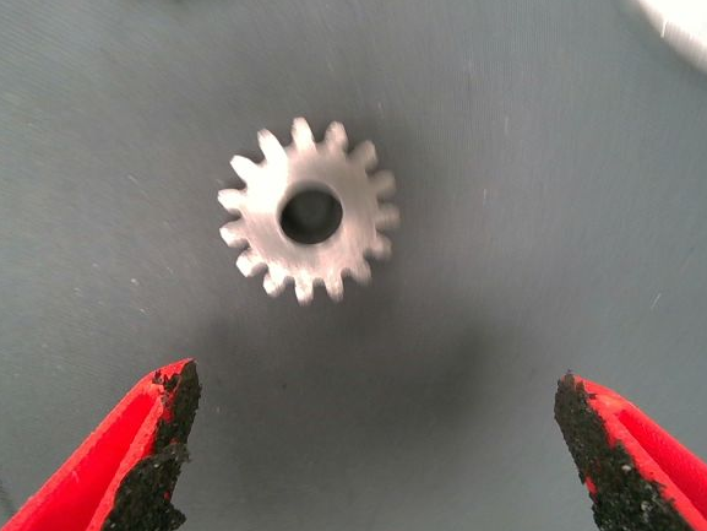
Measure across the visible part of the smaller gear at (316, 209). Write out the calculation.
Real span ≈ 3.8 cm
Opposite edges: (237, 218), (380, 202)
Span in pixels = √((380 - 237)² + (218 - 202)²) = 144 px
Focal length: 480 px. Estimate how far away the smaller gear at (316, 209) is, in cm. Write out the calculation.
Distance from the camera = focal length × real span / span in pixels = 480 × 3.8 / 144 = 12.7 cm
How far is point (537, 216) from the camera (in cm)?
14.9
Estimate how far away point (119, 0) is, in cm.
11.7
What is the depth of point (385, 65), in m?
0.13
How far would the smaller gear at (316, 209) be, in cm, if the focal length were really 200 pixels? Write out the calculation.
Distance from the camera = focal length × real span / span in pixels = 200 × 3.8 / 144 = 5.3 cm
